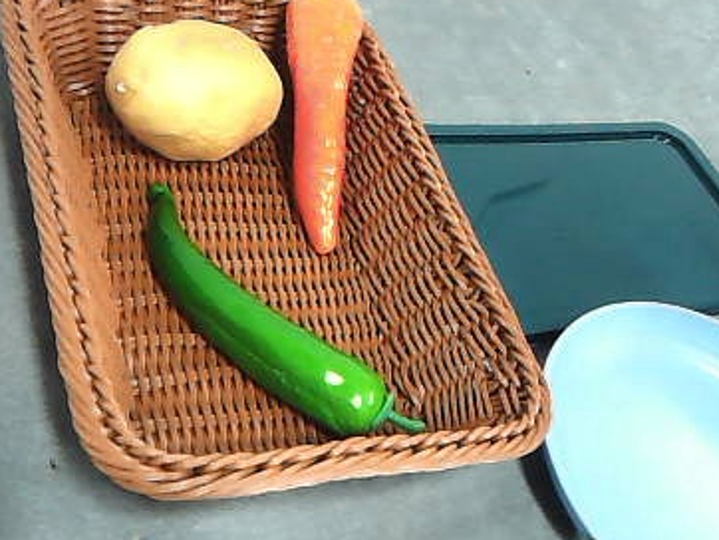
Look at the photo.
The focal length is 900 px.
If a strip of tape covers one side edge of the picture far enough to hide the red-orange carrot but not the yellow fruit near column 193, row 86, which edge is it on: left or right? Format: JSON
Answer:
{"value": "right"}
Which way should a virtual pan shift the view, right or left, so that the wicker basket near column 88, row 336 drifts toward the centre? Format: JSON
Answer:
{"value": "left"}
